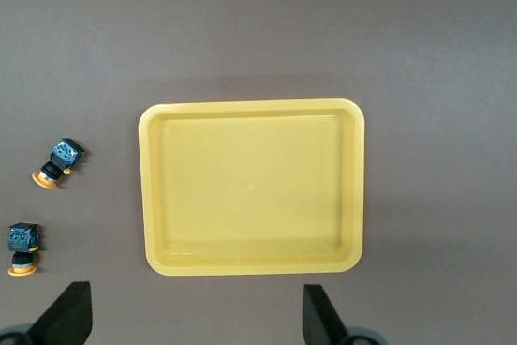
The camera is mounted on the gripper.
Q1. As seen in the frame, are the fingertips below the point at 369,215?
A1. Yes.

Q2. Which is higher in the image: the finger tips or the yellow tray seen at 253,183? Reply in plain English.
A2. The yellow tray seen at 253,183 is higher in the image.

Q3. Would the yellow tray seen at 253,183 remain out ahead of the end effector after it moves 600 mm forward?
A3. No.

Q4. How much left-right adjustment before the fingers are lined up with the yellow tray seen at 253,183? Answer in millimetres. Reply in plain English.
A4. In the left-right direction, the yellow tray seen at 253,183 is displaced from the claw by 59 mm right.

